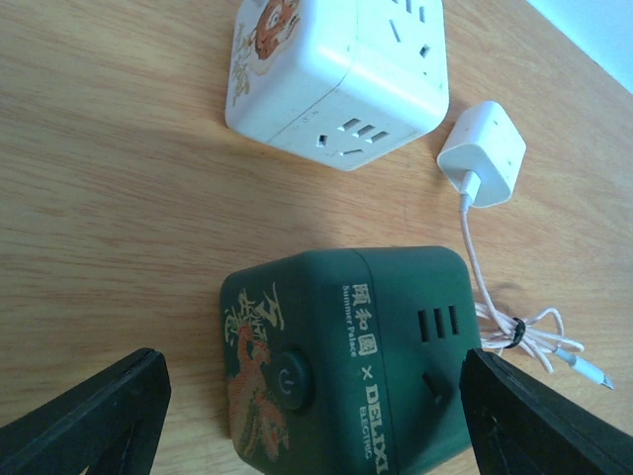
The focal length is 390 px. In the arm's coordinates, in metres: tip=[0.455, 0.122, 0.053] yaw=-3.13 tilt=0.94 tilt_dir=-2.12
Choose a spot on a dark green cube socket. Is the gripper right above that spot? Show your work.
Dark green cube socket: pixel (345, 356)
Spot straight below the gripper: (315, 371)
Gap right in the image ~ -0.004 m
Gap up in the image ~ 0.004 m
Image right, in the arm's axes = (cos(yaw), sin(yaw)) = (cos(-3.13), sin(-3.13)) = (-1.000, -0.012)
Image up, in the arm's axes = (-sin(yaw), cos(yaw)) = (0.012, -1.000)
Move = gap right * image right + gap up * image up = -0.004 * (-1.000, -0.012) + 0.004 * (0.012, -1.000) = (0.004, -0.004) m
Target = tip + move = (0.455, 0.122) + (0.004, -0.004) = (0.459, 0.118) m
Length of the move = sqrt(0.004**2 + (-0.004)**2) = 0.006 m
Lined up (within 0.02 m)? 0.006 < 0.02, so yes
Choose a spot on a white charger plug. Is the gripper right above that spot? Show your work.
White charger plug: pixel (483, 153)
Spot straight below the gripper: (315, 371)
Gap right in the image ~ 0.110 m
Gap up in the image ~ 0.102 m
Image right, in the arm's axes = (cos(yaw), sin(yaw)) = (cos(-3.13), sin(-3.13)) = (-1.000, -0.012)
Image up, in the arm's axes = (-sin(yaw), cos(yaw)) = (0.012, -1.000)
Move = gap right * image right + gap up * image up = 0.110 * (-1.000, -0.012) + 0.102 * (0.012, -1.000) = (-0.109, -0.103) m
Target = tip + move = (0.455, 0.122) + (-0.109, -0.103) = (0.346, 0.019) m
Length of the move = sqrt((-0.109)**2 + (-0.103)**2) = 0.150 m
Lined up (within 0.02 m)? 0.150 >= 0.02, so no
